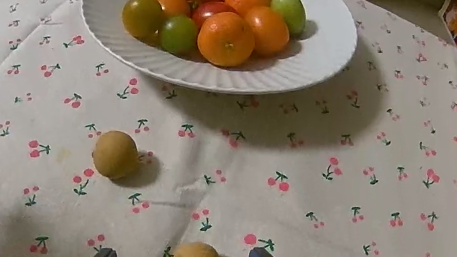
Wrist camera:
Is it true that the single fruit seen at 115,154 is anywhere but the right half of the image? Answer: Yes.
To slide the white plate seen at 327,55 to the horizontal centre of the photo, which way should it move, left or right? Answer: Left.
